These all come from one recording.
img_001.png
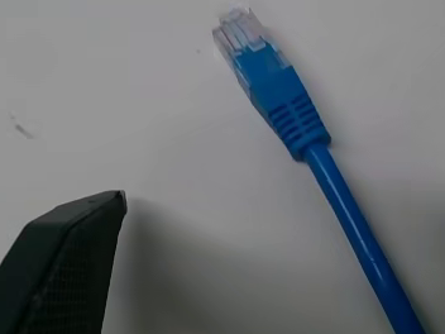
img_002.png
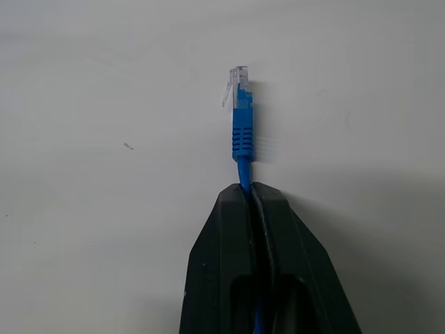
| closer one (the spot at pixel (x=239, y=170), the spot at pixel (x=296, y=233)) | spot at pixel (x=296, y=233) |
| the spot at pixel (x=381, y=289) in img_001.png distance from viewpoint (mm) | 95 |
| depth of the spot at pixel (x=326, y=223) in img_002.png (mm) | 95 |
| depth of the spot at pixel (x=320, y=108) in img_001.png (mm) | 113 |
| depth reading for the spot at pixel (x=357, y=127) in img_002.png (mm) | 104 |
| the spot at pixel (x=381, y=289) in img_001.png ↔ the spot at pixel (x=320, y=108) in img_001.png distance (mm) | 42 |
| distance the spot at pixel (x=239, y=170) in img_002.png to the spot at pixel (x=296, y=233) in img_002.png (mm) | 36 |
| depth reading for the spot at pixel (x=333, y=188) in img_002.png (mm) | 98 |
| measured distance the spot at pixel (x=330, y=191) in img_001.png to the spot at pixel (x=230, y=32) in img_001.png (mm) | 43 |
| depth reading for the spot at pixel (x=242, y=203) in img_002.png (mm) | 77 |
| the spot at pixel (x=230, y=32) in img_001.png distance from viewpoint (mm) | 113 |
